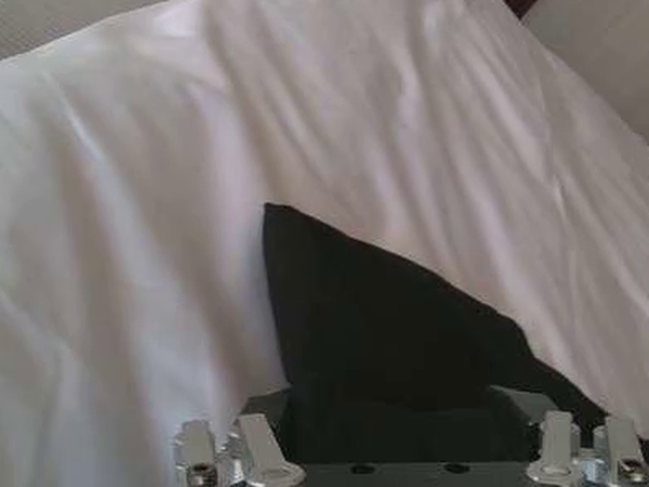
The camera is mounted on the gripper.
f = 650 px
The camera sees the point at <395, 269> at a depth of 36.1 cm.
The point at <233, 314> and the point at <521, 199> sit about 40.7 cm from each other.
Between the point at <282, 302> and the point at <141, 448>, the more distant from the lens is the point at <282, 302>.
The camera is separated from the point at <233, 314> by 27.6 cm.
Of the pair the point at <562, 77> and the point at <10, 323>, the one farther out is the point at <562, 77>.
